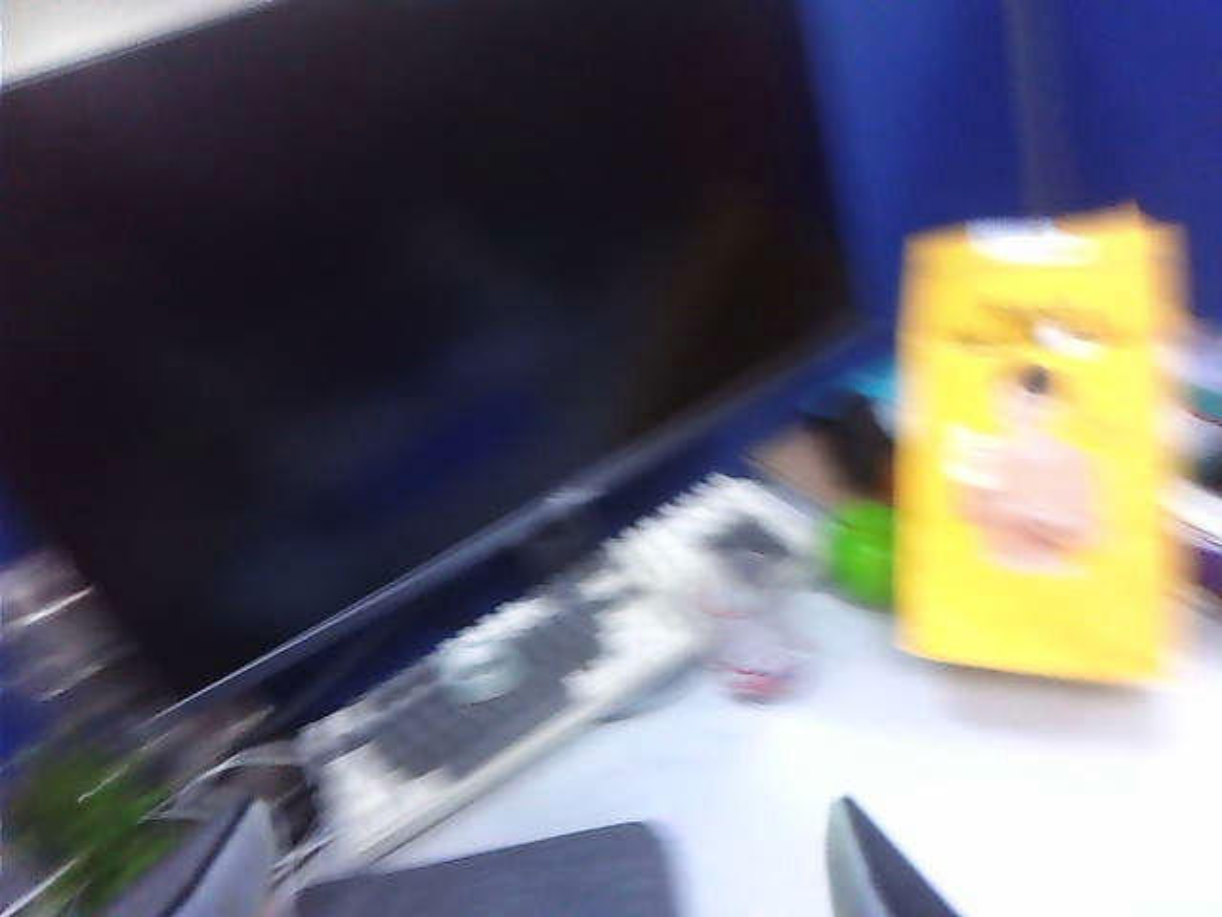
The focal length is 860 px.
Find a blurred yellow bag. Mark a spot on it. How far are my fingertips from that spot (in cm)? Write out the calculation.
Where the fingertips would meet: pixel (542, 808), depth ~ 9.5 cm
Blurred yellow bag: pixel (1032, 461), depth ~ 55.3 cm
Forward = object depth - fingertip depth = 55.3 - 9.5 = 45.8 cm
Right of the fingertips ~ 26.6 cm
Down from the fingertips ~ -3.8 cm
Total distance = sqrt(forward**2 + right**2 + down**2) = sqrt(45.8**2 + 26.6**2 + (-3.8)**2) = 53.1 cm
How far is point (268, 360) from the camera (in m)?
0.51
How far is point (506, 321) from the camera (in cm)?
57.6
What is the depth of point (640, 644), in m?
0.69
